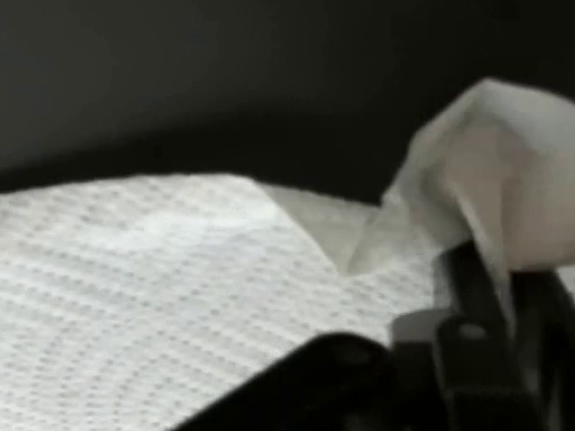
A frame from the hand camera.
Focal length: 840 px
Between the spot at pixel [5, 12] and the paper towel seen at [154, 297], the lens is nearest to the spot at pixel [5, 12].
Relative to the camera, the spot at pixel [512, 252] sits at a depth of 6.0 inches.
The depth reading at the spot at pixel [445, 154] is 5.8 inches.
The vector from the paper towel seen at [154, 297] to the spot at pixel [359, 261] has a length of 1.8 inches.
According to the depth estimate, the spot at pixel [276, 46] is 5.7 inches from the camera.
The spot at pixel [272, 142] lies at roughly 6.2 inches from the camera.
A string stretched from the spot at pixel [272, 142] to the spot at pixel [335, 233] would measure 0.9 inches.
